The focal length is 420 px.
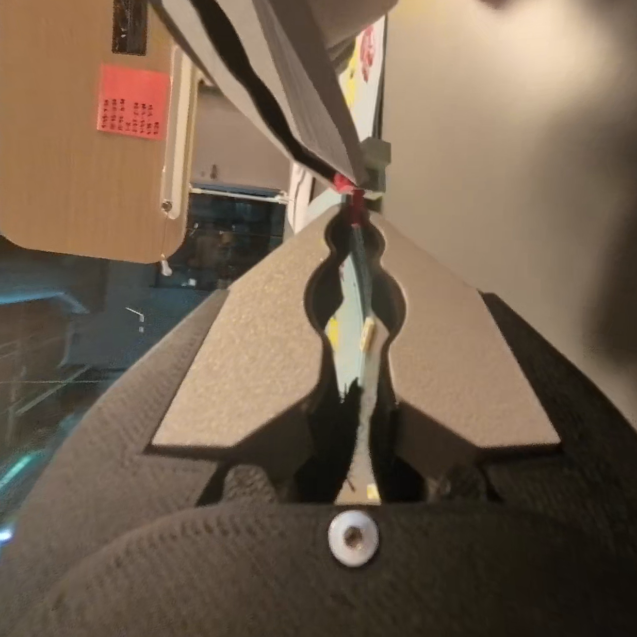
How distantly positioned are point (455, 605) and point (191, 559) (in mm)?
30

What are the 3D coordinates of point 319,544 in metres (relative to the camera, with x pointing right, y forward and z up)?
(0.001, 0.055, -0.026)

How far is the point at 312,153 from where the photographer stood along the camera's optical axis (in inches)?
5.58

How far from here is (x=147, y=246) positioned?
537mm

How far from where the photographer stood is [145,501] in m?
0.065

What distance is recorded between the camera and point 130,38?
18.33 inches

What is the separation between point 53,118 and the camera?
50.1cm

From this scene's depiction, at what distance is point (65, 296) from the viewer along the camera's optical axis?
5228mm

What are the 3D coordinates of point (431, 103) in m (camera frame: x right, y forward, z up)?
(0.063, 0.205, 0.120)

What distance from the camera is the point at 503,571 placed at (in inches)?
2.00

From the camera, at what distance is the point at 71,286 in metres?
5.251

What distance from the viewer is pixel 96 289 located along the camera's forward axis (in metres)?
5.293

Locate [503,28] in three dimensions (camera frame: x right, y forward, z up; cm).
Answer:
(7.6, 14.6, 12.0)
